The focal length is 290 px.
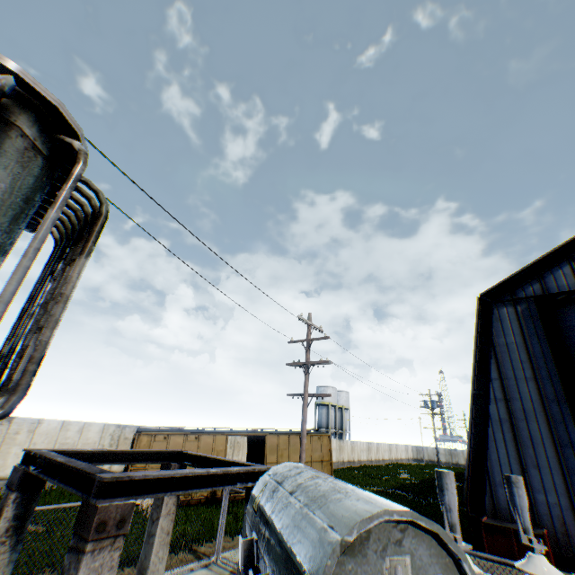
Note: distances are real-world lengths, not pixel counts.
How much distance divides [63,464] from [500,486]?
53.0 feet

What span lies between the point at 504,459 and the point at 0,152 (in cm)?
1779

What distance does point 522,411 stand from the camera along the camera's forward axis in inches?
505

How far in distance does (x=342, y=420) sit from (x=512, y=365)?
49.8 meters

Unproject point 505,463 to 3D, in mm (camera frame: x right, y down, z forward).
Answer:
(9461, 7627, 12484)

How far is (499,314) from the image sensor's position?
14.8 m

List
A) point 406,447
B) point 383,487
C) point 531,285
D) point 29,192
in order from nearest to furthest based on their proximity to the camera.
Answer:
point 29,192
point 531,285
point 383,487
point 406,447

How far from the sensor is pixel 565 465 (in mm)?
11445

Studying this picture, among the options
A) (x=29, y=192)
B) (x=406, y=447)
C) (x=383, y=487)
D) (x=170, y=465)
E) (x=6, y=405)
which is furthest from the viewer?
(x=406, y=447)

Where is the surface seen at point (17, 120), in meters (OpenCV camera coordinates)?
(-2.22, -1.37, 2.37)

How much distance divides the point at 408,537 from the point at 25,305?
15.1ft

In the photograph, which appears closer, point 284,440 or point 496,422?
point 496,422

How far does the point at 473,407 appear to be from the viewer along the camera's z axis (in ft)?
44.8

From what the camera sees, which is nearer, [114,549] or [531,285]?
[114,549]

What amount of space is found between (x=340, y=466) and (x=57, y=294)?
47.6 m

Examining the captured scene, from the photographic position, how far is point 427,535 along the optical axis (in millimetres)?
1295

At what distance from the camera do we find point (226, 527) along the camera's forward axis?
41.8 feet

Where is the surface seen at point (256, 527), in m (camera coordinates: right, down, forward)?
(-0.22, 1.74, 2.08)

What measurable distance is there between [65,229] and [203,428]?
18.3 meters

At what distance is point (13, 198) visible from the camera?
2.36 metres

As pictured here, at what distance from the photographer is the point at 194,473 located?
126 inches

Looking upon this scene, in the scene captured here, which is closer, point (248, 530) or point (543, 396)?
point (248, 530)

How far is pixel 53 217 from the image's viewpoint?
7.55 feet
